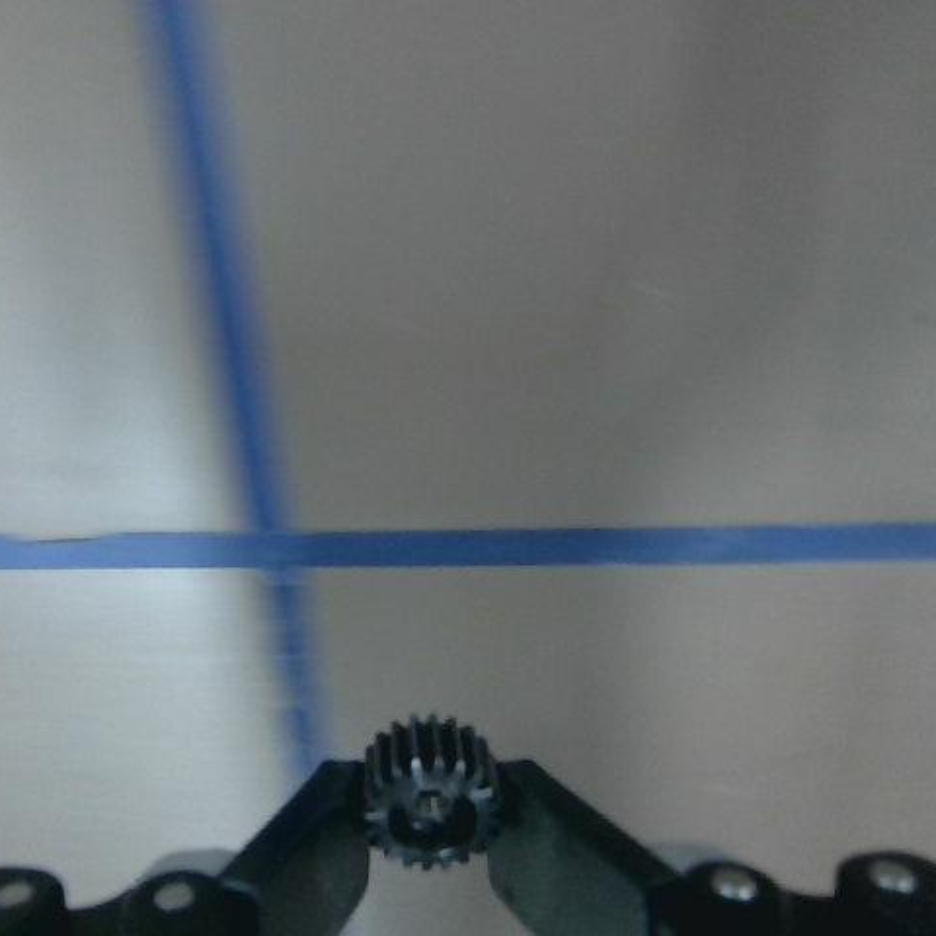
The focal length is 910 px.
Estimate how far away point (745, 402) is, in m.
0.197
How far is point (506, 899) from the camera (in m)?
0.139
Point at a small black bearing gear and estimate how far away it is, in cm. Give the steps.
Pixel: (433, 784)
Edge pixels: (432, 716), (432, 866)
Size in the image = 866 - 716 = 150 px
True size: about 2.2 cm
Depth = focal length * true size / size in the image = 910 * 2.2 / 150 = 13.3 cm
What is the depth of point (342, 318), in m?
0.193
